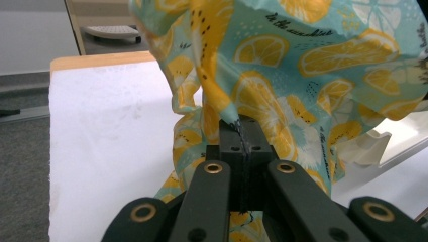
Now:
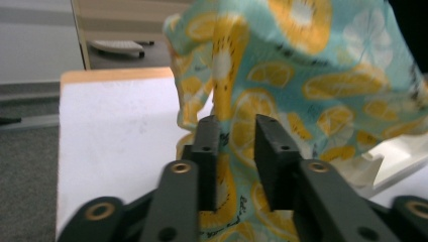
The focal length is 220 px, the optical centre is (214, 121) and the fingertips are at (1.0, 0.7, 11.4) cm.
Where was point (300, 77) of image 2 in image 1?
[296, 50]
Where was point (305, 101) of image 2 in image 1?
[302, 79]
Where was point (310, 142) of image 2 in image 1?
[316, 125]
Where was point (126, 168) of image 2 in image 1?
[121, 156]
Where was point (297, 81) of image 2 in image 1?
[292, 56]
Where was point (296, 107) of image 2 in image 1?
[294, 87]
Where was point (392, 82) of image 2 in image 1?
[401, 47]
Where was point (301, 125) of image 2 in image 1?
[302, 108]
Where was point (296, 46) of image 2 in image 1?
[293, 13]
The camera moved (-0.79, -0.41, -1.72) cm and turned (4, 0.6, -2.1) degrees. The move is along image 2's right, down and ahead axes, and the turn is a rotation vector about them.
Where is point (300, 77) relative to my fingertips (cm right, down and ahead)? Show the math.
Same point in image 1: (296, 50)
Lens distortion: small
Without the rotation = (296, 50) rotated by (-4, -0.6, 2.1) degrees = (294, 70)
Disparity in y = 70 - 77 = -7 px, too small to triangulate
Depth ≈ 13.7 cm
Right of the camera = (x - centre x) · depth / focal length = (300 - 214) · 13.7 / 220 = 5.4 cm
Down from the camera = (y - centre y) · depth / focal length = (77 - 121) · 13.7 / 220 = -2.7 cm
From the fingertips = (right, down, depth) - fingertips = (5.4, -2.7, 13.7) - (1.0, 0.7, 11.4) = (4.4, -3.4, 2.3) cm
Is that point where the fingertips would close? no
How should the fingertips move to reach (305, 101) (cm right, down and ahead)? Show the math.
Same point in image 1: (302, 79)
Lens distortion: small
Without the rotation = (302, 79) rotated by (-4, -0.6, 2.1) degrees = (300, 98)
Disparity in x = 300 - 305 = -5 px, too small to triangulate
Depth ≈ 15.0 cm
Right of the camera = (x - centre x) · depth / focal length = (305 - 214) · 15.0 / 220 = 6.2 cm
Down from the camera = (y - centre y) · depth / focal length = (101 - 121) · 15.0 / 220 = -1.4 cm
From the fingertips = (right, down, depth) - fingertips = (6.2, -1.4, 15.0) - (1.0, 0.7, 11.4) = (5.2, -2.1, 3.6) cm
Is that point where the fingertips would close? no
